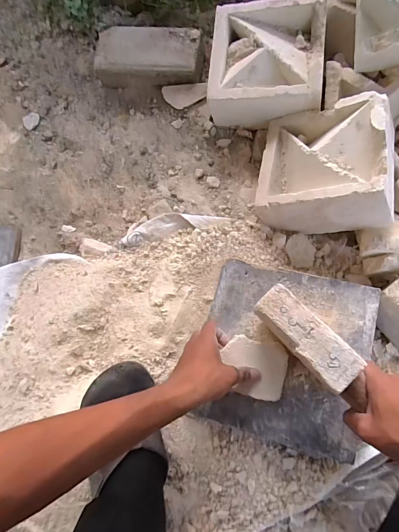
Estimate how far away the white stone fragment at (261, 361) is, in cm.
48.4
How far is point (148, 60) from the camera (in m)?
0.693
